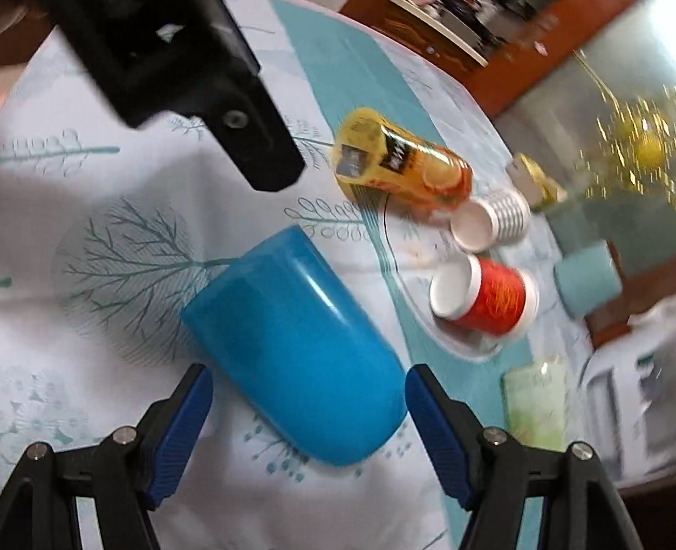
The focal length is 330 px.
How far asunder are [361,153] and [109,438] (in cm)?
27.7

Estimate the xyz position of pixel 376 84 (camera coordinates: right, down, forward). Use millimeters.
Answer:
(59, -264, 403)

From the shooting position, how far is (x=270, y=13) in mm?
356

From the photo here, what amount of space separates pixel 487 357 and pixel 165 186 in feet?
0.992

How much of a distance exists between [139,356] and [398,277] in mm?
191

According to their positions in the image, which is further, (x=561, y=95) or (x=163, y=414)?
(x=561, y=95)

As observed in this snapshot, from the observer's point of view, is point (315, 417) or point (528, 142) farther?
point (528, 142)

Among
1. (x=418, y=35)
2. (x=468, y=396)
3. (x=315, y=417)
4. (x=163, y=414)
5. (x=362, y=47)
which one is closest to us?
(x=163, y=414)

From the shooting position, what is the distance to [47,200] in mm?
126

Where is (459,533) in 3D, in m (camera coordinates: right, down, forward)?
(0.103, 0.203, 0.190)

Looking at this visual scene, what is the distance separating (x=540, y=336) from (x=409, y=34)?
1522 mm

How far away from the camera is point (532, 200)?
0.556 metres

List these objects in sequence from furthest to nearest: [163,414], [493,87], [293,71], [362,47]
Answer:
[493,87], [362,47], [293,71], [163,414]

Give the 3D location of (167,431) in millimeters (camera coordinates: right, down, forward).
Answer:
(-45, 43, 74)

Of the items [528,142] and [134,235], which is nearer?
[134,235]

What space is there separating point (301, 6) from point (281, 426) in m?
0.608

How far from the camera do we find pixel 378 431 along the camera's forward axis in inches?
5.11

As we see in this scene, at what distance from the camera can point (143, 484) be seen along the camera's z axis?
0.056m

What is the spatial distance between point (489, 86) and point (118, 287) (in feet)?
3.085

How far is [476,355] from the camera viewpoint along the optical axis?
0.910 feet

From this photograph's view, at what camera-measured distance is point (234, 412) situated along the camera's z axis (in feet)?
0.485

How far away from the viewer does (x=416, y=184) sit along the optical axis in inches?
10.18

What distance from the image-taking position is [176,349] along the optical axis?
0.143 metres
